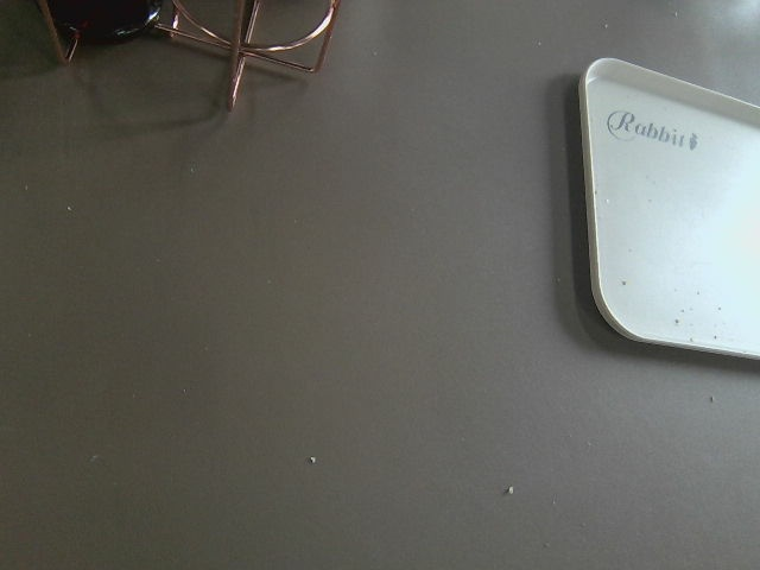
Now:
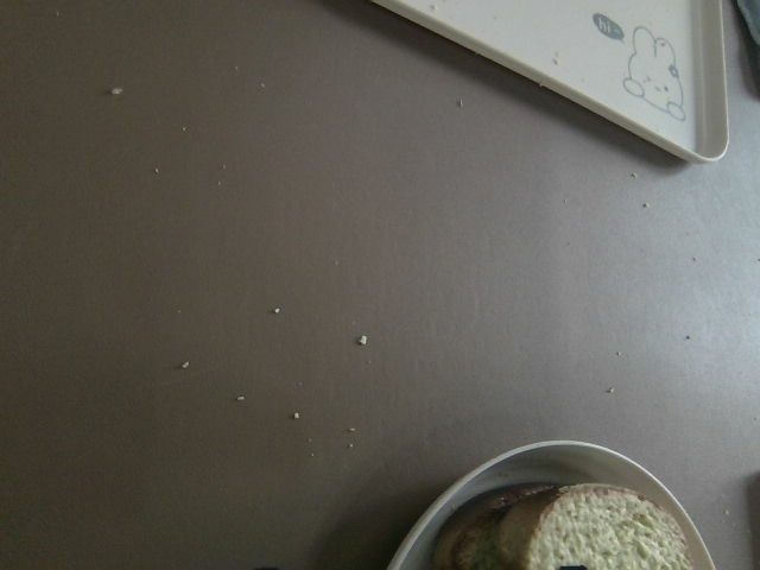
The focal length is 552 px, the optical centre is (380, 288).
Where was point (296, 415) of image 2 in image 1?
out of view
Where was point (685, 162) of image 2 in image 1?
out of view
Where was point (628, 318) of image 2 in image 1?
out of view
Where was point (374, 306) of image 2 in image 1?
out of view
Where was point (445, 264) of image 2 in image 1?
[732, 543]
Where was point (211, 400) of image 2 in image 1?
out of view
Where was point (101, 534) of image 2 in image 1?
out of view
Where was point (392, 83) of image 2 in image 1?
[663, 398]
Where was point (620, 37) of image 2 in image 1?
out of view
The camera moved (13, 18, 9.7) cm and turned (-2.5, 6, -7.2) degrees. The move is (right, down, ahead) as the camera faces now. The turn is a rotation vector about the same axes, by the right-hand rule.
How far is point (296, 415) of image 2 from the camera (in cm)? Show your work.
Match in image 1: out of view, so can't triangulate
Depth by eye ≈ 22.5 cm
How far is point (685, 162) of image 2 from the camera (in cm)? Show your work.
Match in image 1: out of view, so can't triangulate
Depth by eye ≈ 37.8 cm
